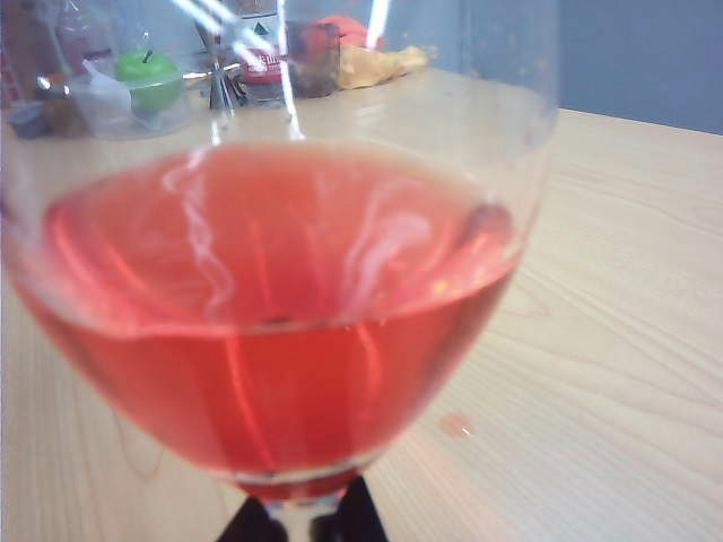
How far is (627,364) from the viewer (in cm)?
23.8

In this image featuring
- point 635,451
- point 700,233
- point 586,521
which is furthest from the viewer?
point 700,233

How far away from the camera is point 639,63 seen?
0.60 metres

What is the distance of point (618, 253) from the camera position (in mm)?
328

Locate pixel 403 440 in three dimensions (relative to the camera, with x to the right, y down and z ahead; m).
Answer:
(0.015, 0.071, 0.212)

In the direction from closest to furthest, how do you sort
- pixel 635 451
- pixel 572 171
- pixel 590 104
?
pixel 635 451
pixel 572 171
pixel 590 104

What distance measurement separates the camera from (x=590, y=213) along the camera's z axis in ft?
1.26

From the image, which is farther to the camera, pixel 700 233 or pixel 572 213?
pixel 572 213

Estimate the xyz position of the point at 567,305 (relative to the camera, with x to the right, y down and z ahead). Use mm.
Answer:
(110, 20, 283)

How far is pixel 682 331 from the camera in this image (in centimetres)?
25.4

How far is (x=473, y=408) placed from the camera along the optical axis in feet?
0.73

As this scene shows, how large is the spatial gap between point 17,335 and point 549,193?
392 mm

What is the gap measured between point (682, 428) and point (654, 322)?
0.240 feet

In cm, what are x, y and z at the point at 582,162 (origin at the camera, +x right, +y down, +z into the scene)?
(20.0, -10.0, 48.2)

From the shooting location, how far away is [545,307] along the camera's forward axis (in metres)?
0.28

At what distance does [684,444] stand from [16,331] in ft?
1.18

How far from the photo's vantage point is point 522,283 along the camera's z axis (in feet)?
1.01

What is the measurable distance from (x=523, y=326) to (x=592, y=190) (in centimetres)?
20.6

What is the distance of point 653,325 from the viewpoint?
0.26 meters

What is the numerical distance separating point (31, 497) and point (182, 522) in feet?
0.23

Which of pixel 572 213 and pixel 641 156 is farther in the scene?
pixel 641 156

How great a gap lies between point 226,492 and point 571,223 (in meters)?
0.29

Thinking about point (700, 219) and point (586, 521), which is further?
point (700, 219)
